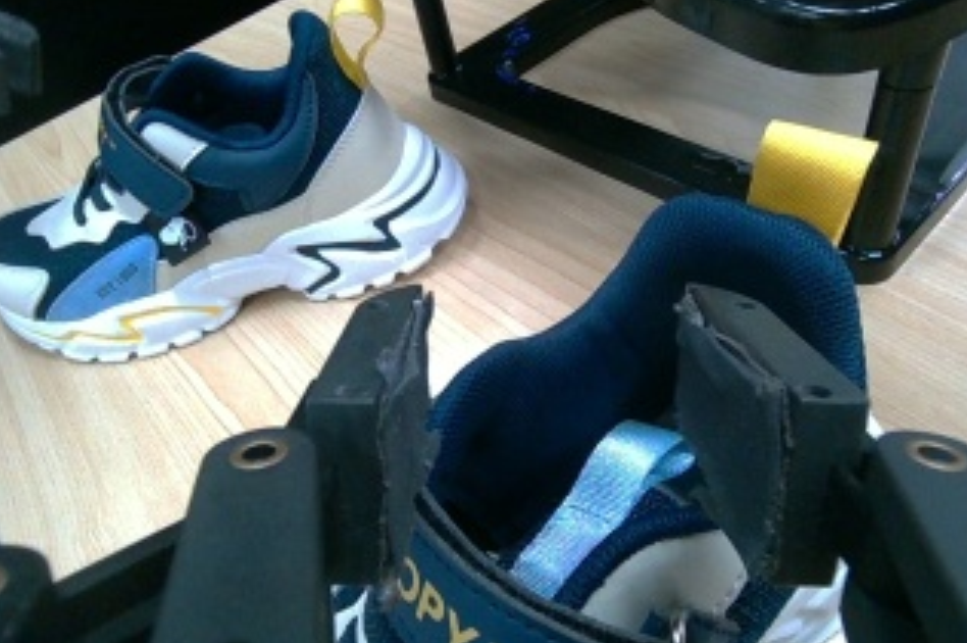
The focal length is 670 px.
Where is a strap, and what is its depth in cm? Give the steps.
Location: (812, 160)
Endpoints: (759, 155), (859, 195)
Apparent size = √((859 - 759)² + (195 - 155)²) = 108 px
Actual size ≈ 1.9 cm
Distance from the camera = focal length × actual size / apparent size = 670 × 1.9 / 108 = 11.8 cm
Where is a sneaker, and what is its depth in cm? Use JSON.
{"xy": [267, 185], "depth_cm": 24.9}
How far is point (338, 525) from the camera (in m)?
0.071
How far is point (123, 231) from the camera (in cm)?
26.4
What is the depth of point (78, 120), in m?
0.479
